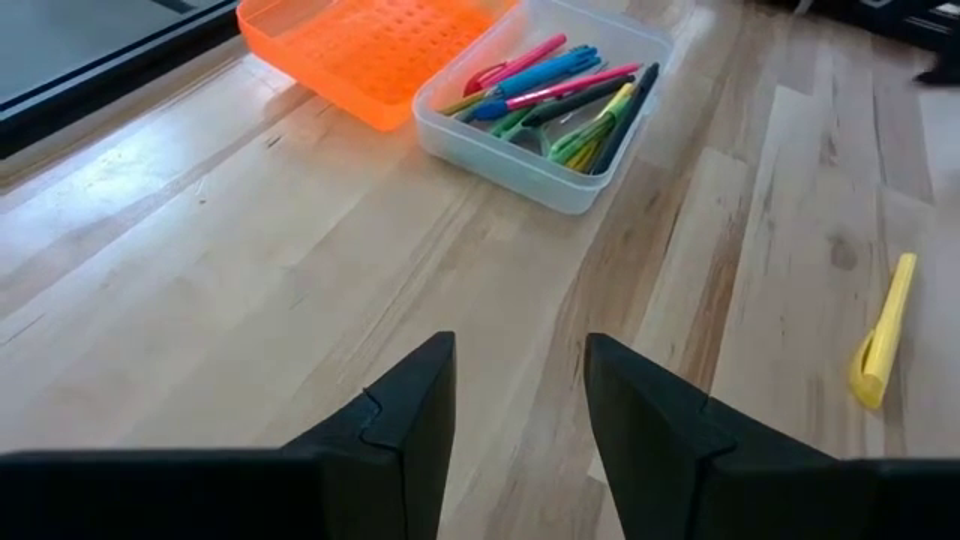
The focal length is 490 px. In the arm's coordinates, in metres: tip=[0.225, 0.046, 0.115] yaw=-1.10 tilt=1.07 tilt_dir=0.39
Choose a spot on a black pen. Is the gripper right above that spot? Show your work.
Black pen: at (611, 147)
Going straight down, the gripper lands at: (469, 509)
Offset right in the image ≈ 0.087 m
Offset up in the image ≈ 0.215 m
Image right, in the arm's axes = (cos(yaw), sin(yaw)) = (cos(-1.10), sin(-1.10)) = (0.454, -0.891)
Image up, in the arm's axes = (-sin(yaw), cos(yaw)) = (0.891, 0.454)
Move = offset right × image right + offset up × image up = 0.087 × (0.454, -0.891) + 0.215 × (0.891, 0.454) = (0.231, 0.020) m
Target = tip + move = (0.225, 0.046) + (0.231, 0.020) = (0.456, 0.066) m
Distance to move = √(0.231² + 0.020²) = 0.232 m
Lined up (within 0.02 m)? 0.232 ≥ 0.02, so no
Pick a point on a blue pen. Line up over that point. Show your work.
Blue pen: at (581, 59)
Going straight down, the gripper lands at: (469, 509)
Offset right in the image ≈ 0.083 m
Offset up in the image ≈ 0.335 m
Image right, in the arm's axes = (cos(yaw), sin(yaw)) = (cos(-1.10), sin(-1.10)) = (0.454, -0.891)
Image up, in the arm's axes = (-sin(yaw), cos(yaw)) = (0.891, 0.454)
Move = offset right × image right + offset up × image up = 0.083 × (0.454, -0.891) + 0.335 × (0.891, 0.454) = (0.336, 0.078) m
Target = tip + move = (0.225, 0.046) + (0.336, 0.078) = (0.561, 0.124) m
Distance to move = √(0.336² + 0.078²) = 0.345 m
Lined up before the move (within 0.02 m)? 0.345 ≥ 0.02, so no
